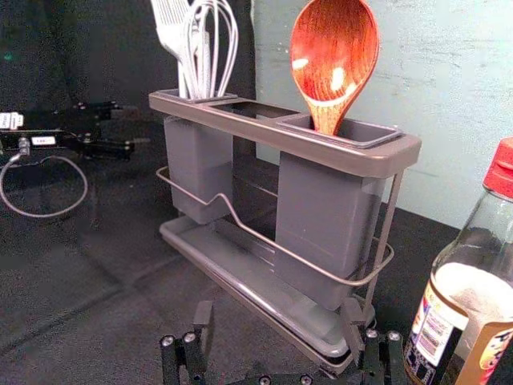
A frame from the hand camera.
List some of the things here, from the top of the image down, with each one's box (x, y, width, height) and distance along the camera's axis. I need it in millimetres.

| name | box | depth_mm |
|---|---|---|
| wooden spoon | [290, 0, 89, 136] | 210 |
| white whisk | [180, 0, 59, 99] | 279 |
| white spatula | [151, 0, 39, 98] | 265 |
| gray utensil holder | [164, 116, 68, 109] | 284 |
| glass bottle | [405, 138, 108, 247] | 170 |
| gray utensil holder | [275, 152, 110, 158] | 197 |

